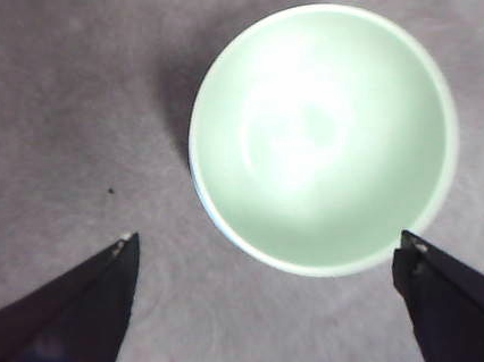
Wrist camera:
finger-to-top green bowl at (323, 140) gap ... 21.9cm
